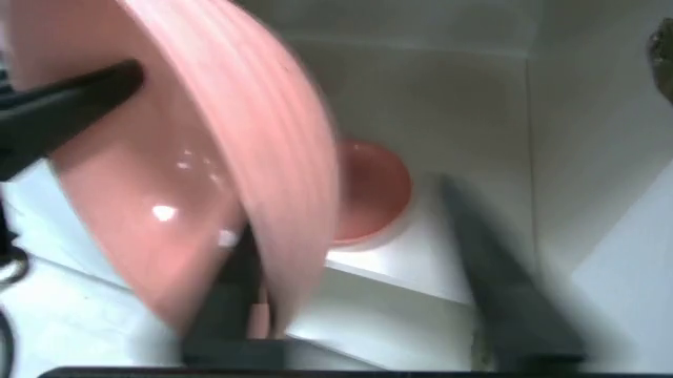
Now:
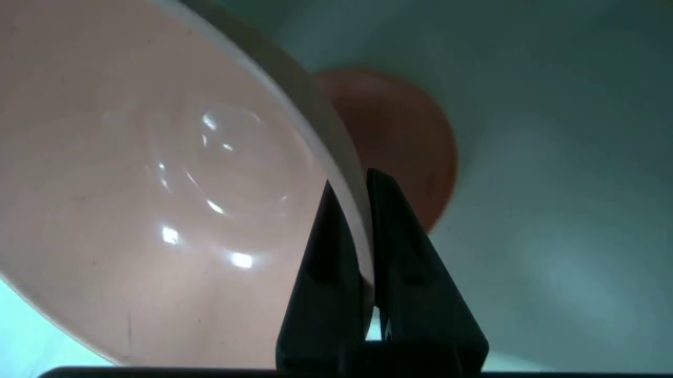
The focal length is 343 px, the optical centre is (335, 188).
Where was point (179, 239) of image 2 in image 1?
[277, 194]
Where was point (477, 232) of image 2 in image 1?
[424, 230]
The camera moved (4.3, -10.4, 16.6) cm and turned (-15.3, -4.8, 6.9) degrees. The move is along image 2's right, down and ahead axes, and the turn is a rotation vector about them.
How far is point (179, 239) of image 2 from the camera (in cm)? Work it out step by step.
Same point in image 1: (277, 194)
Lens distortion: small
With the camera's turn undone = (277, 194) rotated by (15.3, 4.8, -6.9) degrees = (301, 107)
Disparity in y = 107 - 239 = -132 px
Pixels from centre = 107 - 188 = -81 px
Depth = (focal length × move down - pixels from centre × move ahead) / disparity = (343 × (-10.4) - (-81) × 16.6) / (-132) = (-3567.2 - (-1344.6)) / (-132) = -2222.6 / (-132) = 16.8 cm
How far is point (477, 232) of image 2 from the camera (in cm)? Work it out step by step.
Same point in image 1: (424, 230)
Lens distortion: small
With the camera's turn undone = (424, 230) rotated by (15.3, 4.8, -6.9) degrees = (455, 125)
Disparity in y = 125 - 232 = -107 px
Pixels from centre = 125 - 188 = -63 px
Depth = (focal length × move down - pixels from centre × move ahead) / disparity = (343 × (-10.4) - (-63) × 16.6) / (-107) = (-3567.2 - (-1045.8)) / (-107) = -2521.4 / (-107) = 23.6 cm
